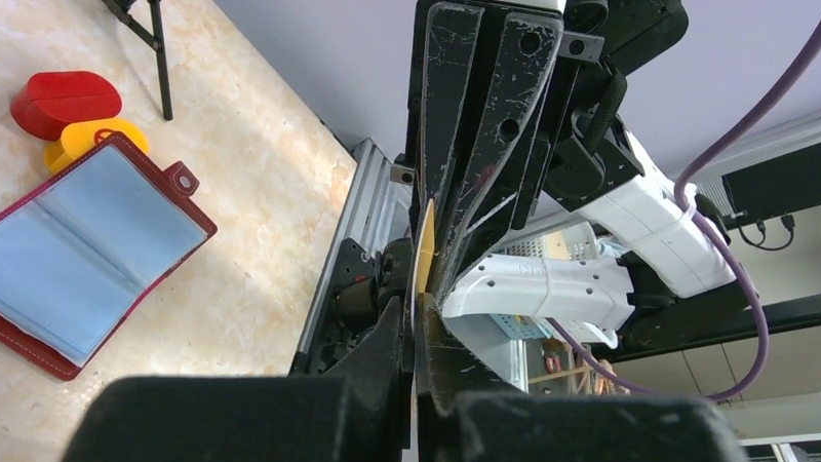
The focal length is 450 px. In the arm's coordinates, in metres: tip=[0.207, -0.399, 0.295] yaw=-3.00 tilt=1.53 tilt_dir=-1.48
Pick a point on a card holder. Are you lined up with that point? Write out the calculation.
Card holder: pixel (80, 248)
Where the gripper would land, going straight down: (72, 431)
Gap right in the image ≈ -0.049 m
Gap up in the image ≈ 0.112 m
Image right, in the arm's axes = (cos(yaw), sin(yaw)) = (cos(-3.00), sin(-3.00)) = (-0.990, -0.141)
Image up, in the arm's axes = (-sin(yaw), cos(yaw)) = (0.141, -0.990)
Move = gap right × image right + gap up × image up = -0.049 × (-0.990, -0.141) + 0.112 × (0.141, -0.990) = (0.064, -0.104) m
New position = tip + move = (0.207, -0.399) + (0.064, -0.104) = (0.271, -0.503) m
Distance to move = √(0.064² + (-0.104)²) = 0.122 m
Lined up (within 0.02 m)? 0.122 ≥ 0.02, so no
